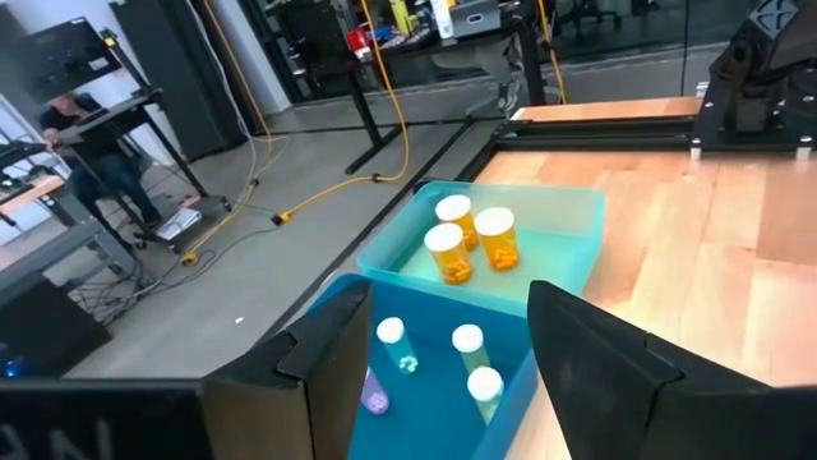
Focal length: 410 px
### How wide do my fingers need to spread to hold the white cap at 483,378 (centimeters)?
2.7 centimeters

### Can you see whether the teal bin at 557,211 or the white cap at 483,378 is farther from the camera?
the teal bin

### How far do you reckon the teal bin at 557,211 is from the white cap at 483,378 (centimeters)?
26.1 centimeters

